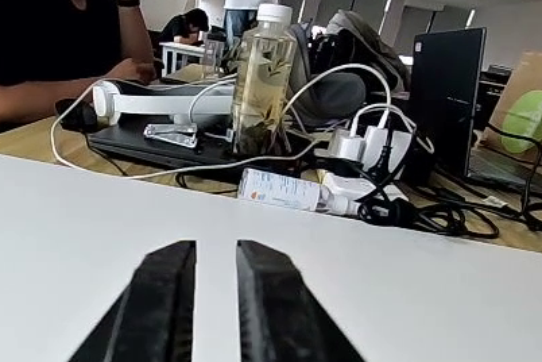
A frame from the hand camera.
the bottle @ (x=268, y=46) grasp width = 0.063 m
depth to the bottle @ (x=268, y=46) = 0.493 m
